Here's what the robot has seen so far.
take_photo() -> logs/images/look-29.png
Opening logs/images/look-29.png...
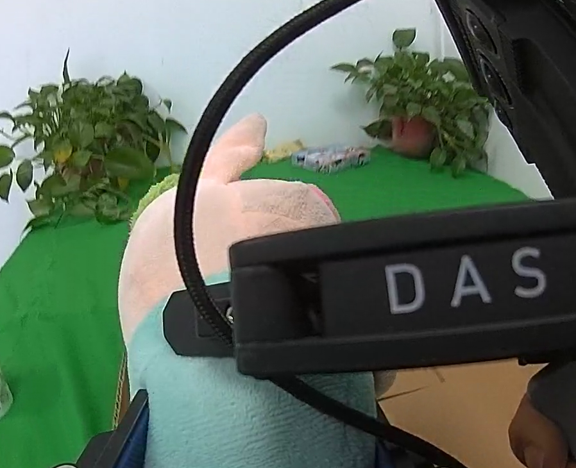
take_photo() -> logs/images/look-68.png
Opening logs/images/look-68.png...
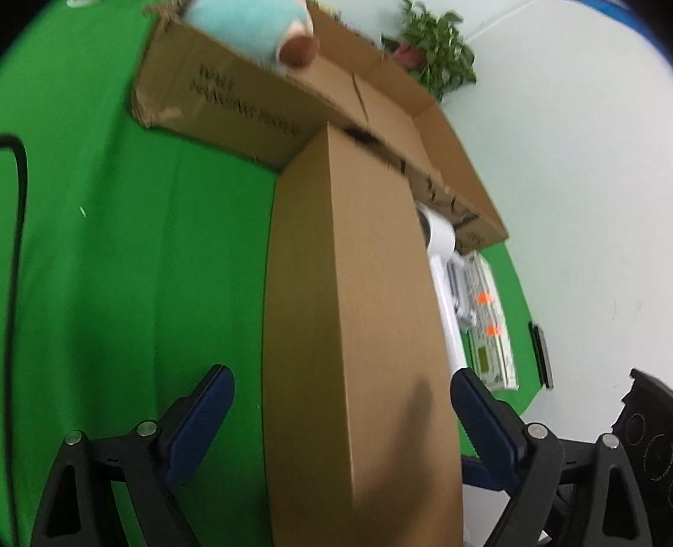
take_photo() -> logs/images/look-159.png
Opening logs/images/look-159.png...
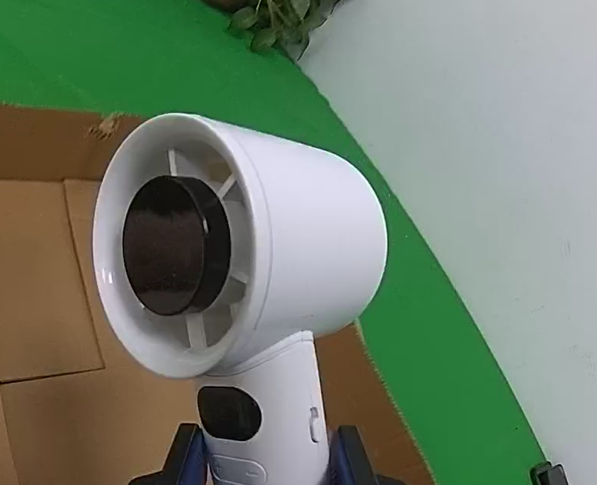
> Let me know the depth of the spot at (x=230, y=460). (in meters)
0.100 metres.
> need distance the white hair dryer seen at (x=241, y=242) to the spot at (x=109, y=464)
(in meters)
0.247 metres.
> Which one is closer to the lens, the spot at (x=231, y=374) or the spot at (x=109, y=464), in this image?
The spot at (x=231, y=374).
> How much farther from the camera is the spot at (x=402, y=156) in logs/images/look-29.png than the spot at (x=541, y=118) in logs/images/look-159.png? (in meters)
0.474 metres.
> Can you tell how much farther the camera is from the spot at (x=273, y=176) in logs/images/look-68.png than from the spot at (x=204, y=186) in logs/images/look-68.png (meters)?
0.048 metres.
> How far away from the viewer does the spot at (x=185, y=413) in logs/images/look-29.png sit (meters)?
0.085 metres.
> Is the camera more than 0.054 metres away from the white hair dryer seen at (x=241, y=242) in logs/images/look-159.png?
Yes.
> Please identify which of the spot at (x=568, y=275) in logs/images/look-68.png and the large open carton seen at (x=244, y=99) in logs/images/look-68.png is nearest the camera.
The large open carton seen at (x=244, y=99) in logs/images/look-68.png.
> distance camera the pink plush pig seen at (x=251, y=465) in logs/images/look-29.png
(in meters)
0.077 metres.
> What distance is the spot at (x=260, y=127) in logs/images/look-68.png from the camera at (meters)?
0.168 metres.
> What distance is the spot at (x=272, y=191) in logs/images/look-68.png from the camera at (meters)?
0.195 metres.
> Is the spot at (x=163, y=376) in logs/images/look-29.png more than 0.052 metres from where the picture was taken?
Yes.
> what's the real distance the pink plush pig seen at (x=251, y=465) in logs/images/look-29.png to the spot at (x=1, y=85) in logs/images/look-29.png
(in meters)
1.459 metres.
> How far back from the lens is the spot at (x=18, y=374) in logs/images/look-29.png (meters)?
0.337 metres.
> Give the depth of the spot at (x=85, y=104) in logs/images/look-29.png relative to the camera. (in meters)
0.907 metres.
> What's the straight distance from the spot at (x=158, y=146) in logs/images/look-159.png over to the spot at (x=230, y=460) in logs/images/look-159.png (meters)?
0.074 metres.
